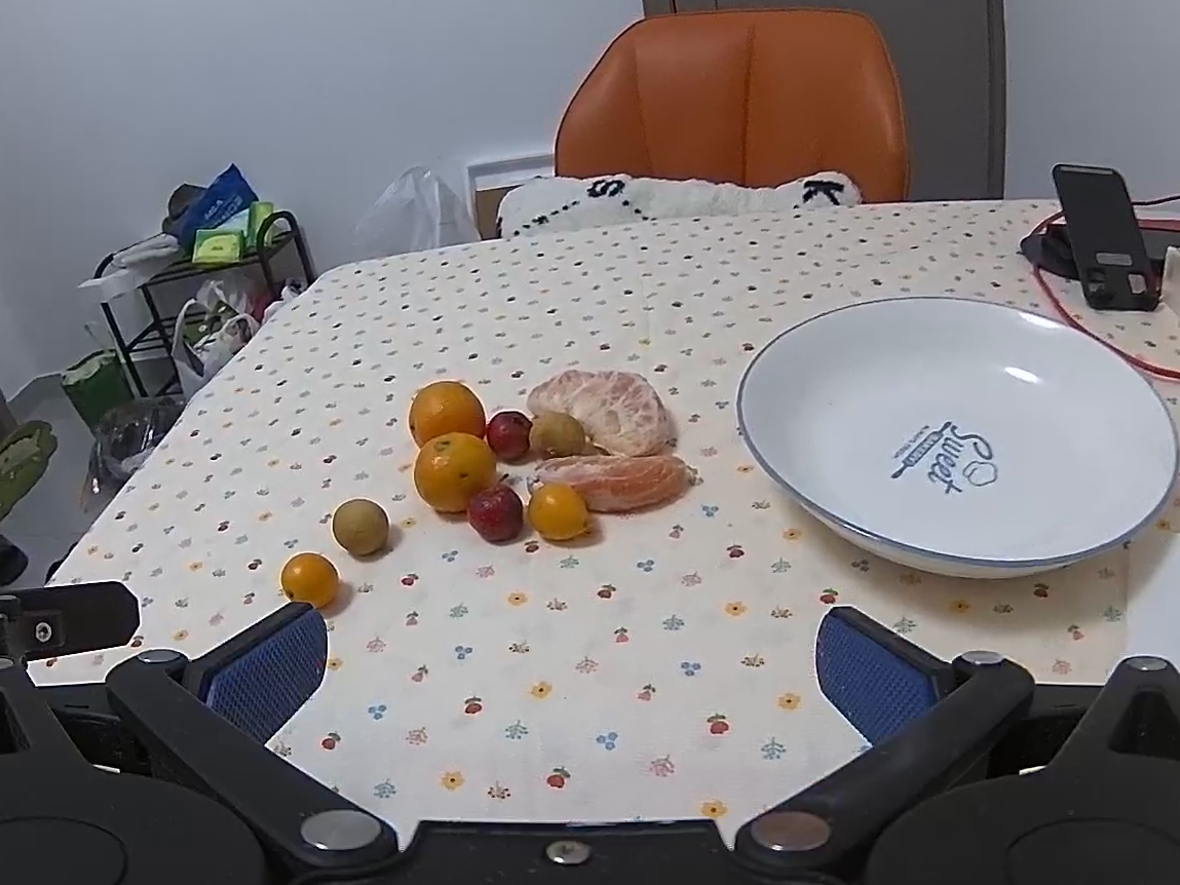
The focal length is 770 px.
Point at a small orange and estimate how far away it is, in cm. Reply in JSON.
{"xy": [445, 409], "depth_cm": 38.2}
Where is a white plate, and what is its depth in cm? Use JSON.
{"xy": [958, 436], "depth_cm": 33.7}
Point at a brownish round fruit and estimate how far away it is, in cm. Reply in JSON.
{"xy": [559, 436], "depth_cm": 38.0}
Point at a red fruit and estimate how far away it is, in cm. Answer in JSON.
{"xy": [507, 431], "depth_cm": 38.5}
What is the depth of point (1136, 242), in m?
0.43
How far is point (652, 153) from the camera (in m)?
0.98
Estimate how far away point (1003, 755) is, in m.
0.08
